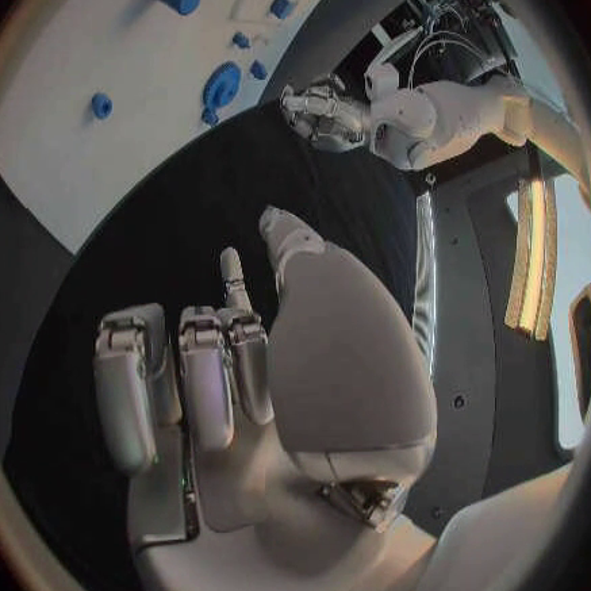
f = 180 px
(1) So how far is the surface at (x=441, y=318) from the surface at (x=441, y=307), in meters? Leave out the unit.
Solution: 0.09
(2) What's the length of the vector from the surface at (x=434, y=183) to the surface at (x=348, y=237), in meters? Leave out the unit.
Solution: 2.25
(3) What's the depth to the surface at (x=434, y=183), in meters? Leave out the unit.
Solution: 2.01
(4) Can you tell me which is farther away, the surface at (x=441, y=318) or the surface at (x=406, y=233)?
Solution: surface at (x=406, y=233)
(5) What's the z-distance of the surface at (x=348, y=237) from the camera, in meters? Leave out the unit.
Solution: 1.00
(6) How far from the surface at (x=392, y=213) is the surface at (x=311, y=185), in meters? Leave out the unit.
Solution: 1.05
